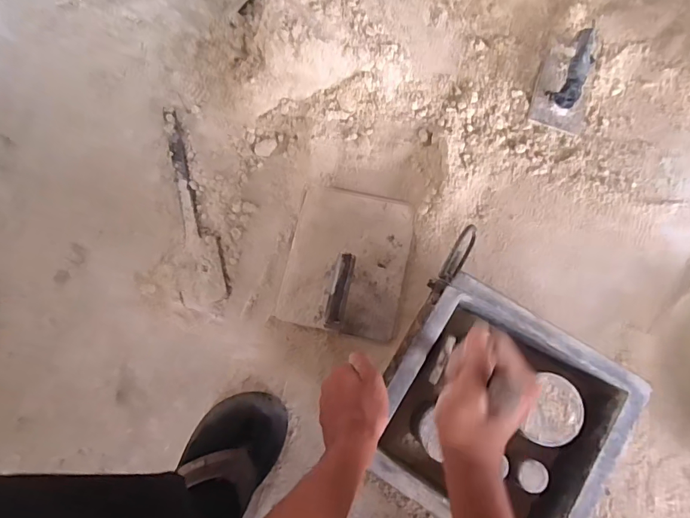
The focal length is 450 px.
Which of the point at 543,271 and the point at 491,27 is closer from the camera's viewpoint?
the point at 543,271

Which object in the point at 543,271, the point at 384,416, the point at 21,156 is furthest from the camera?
the point at 21,156

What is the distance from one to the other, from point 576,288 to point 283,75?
20.44 inches

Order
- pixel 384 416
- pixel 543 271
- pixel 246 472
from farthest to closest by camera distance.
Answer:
pixel 543 271
pixel 246 472
pixel 384 416

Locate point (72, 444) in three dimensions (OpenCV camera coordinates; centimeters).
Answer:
(-36.0, 24.4, 59.1)

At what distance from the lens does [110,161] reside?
0.721 meters

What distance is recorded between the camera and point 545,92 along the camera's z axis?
2.264 feet

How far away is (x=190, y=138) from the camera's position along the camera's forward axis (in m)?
0.685

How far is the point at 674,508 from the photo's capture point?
1.874 feet

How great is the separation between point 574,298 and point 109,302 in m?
0.661

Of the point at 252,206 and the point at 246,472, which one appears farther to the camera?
the point at 252,206

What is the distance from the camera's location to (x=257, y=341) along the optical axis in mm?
618

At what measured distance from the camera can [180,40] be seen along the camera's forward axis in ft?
2.411

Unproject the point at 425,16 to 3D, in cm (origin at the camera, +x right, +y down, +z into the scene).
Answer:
(12.9, -38.8, 71.7)

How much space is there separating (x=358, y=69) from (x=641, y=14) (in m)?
0.493

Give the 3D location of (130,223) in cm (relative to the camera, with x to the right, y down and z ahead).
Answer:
(-31.2, -5.2, 64.9)

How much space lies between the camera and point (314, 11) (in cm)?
61.3

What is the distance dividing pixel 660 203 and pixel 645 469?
1.214ft

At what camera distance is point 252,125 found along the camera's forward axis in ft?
2.229

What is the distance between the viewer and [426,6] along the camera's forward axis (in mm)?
724

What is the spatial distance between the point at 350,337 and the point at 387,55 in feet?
1.312

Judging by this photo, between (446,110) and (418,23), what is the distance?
0.160 m
